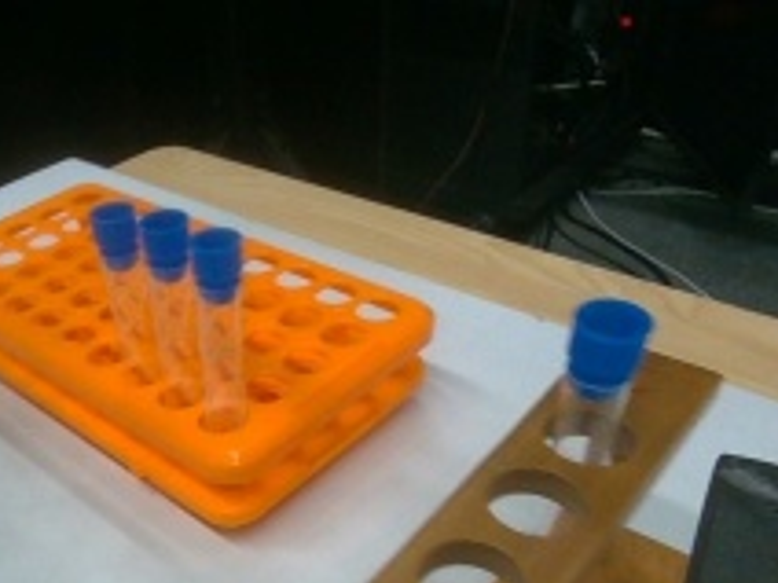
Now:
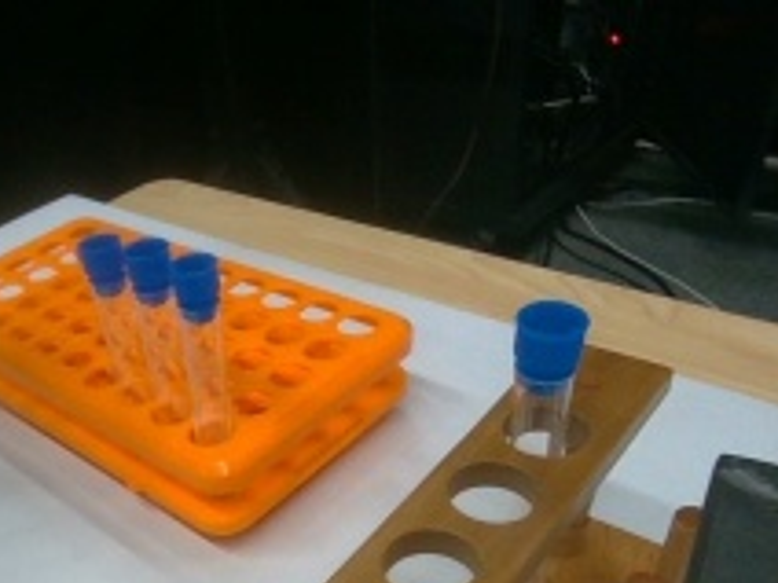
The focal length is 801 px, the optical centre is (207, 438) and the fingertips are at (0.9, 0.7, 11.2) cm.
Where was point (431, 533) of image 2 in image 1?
[468, 544]
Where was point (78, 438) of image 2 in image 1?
[79, 417]
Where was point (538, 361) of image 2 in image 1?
[594, 364]
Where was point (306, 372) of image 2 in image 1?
[323, 358]
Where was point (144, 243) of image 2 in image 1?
[161, 215]
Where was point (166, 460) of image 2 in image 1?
[173, 445]
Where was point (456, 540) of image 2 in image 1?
[495, 553]
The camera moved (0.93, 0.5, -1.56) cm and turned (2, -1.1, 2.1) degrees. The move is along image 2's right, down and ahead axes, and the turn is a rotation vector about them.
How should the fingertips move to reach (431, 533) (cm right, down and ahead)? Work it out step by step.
Match in image 1: (468, 544)
Lens distortion: small
Without the rotation = (468, 544) rotated by (-2, 1.1, -2.1) degrees = (491, 563)
Shift in x = 491 - 431 = 60 px
Pixels from centre = 491 - 207 = 284 px
Depth = (focal length * move right - pixels from centre * move ahead) / shift = (801 * 0.93 - 284 * (-1.56)) / 60 = (744.93 - (-443.04)) / 60 = 1187.97 / 60 = 19.8 cm
Right of the camera = (x - centre x) * depth / focal length = (431 - 207) * 19.8 / 801 = 5.5 cm
Down from the camera = (y - centre y) * depth / focal length = (533 - 438) * 19.8 / 801 = 2.3 cm
Offset = (right, down, depth) - fingertips = (5.5, 2.3, 19.8) - (0.9, 0.7, 11.2) = (4.6, 1.6, 8.6) cm
Between the fingers? no
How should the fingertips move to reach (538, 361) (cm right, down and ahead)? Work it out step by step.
Match in image 1: (594, 364)
Lens distortion: small
Without the rotation = (594, 364) rotated by (-2, 1.1, -2.1) degrees = (609, 377)
Shift in x = 609 - 538 = 71 px
Pixels from centre = 609 - 207 = 402 px
Depth = (focal length * move right - pixels from centre * move ahead) / shift = (801 * 0.93 - 402 * (-1.56)) / 71 = (744.93 - (-627.12)) / 71 = 1372.05 / 71 = 19.3 cm
Right of the camera = (x - centre x) * depth / focal length = (538 - 207) * 19.3 / 801 = 8.0 cm
Down from the camera = (y - centre y) * depth / focal length = (361 - 438) * 19.3 / 801 = -1.9 cm
Offset = (right, down, depth) - fingertips = (8.0, -1.9, 19.3) - (0.9, 0.7, 11.2) = (7.1, -2.6, 8.1) cm
Between the fingers? no
